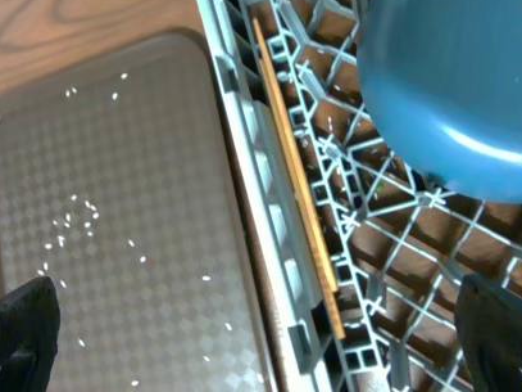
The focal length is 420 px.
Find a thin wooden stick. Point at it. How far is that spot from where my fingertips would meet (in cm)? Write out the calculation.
Where the fingertips would meet: at (259, 311), depth: about 9.5 cm
Thin wooden stick: at (319, 251), depth: about 32.6 cm
Ahead = object depth - fingertip depth = 32.6 - 9.5 = 23.1 cm
Right of the fingertips: about 4.7 cm
Down from the fingertips: about 3.8 cm
Straight-line distance = sqrt(ahead^2 + right^2 + down^2) = sqrt(23.1^2 + 4.7^2 + 3.8^2) = 23.9 cm
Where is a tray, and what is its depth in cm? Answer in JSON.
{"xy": [105, 197], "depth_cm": 42.1}
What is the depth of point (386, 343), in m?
0.315
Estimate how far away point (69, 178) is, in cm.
43.6
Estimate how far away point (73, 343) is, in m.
0.416
